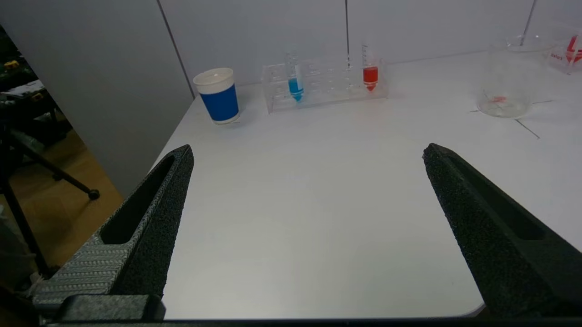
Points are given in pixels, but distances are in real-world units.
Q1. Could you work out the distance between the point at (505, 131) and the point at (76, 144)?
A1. 110.9 inches

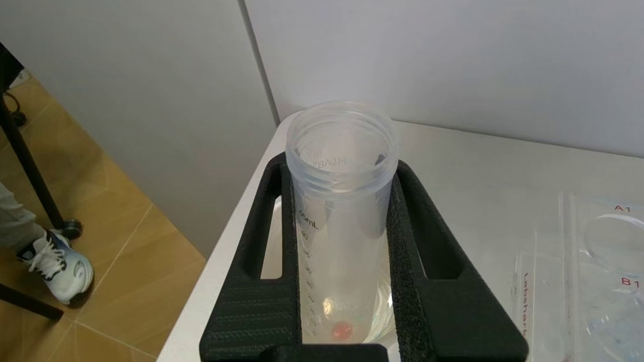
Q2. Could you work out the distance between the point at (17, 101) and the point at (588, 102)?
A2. 89.7 inches

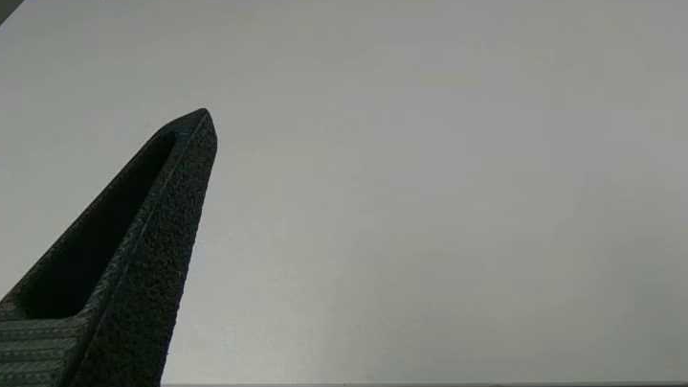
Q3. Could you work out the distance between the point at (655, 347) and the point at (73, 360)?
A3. 8.3 inches

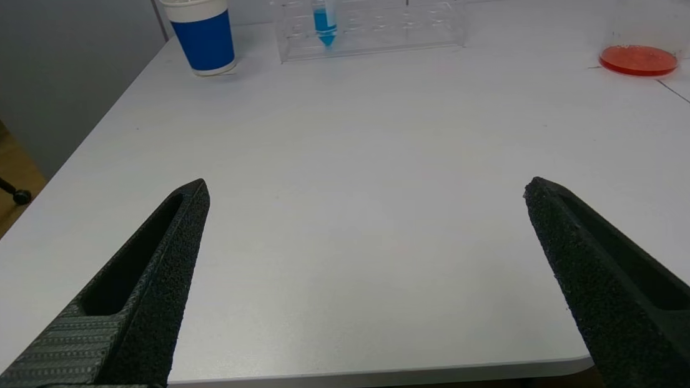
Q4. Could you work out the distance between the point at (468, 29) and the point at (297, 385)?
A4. 21.3 inches

